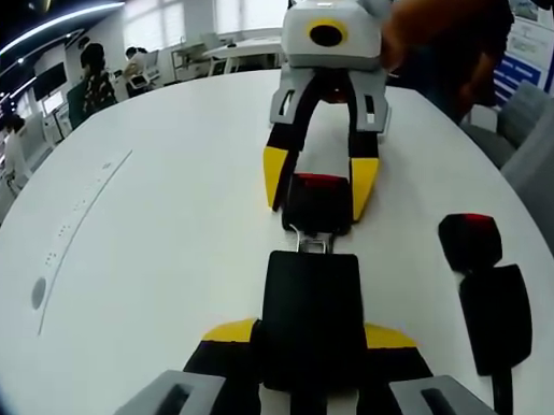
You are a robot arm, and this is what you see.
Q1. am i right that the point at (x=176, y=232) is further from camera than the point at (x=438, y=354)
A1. yep

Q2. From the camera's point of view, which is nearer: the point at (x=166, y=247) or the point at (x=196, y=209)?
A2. the point at (x=166, y=247)

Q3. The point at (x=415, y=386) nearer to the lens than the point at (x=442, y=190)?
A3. yep

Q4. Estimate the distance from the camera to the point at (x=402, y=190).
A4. 19.5 cm

